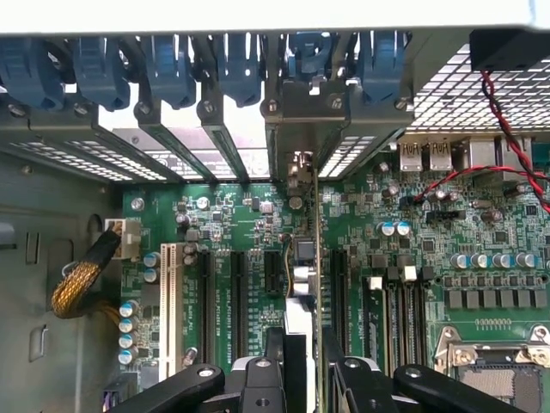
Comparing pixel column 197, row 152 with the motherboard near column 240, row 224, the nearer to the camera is pixel column 197, row 152.
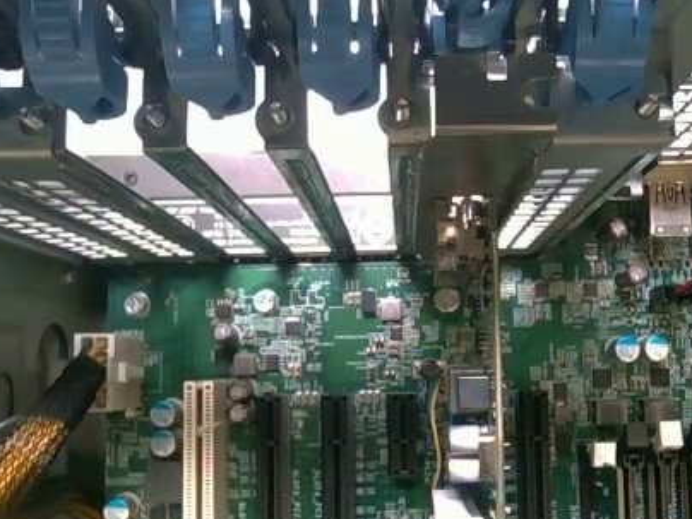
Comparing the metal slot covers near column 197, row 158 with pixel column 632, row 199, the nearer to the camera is the metal slot covers near column 197, row 158.
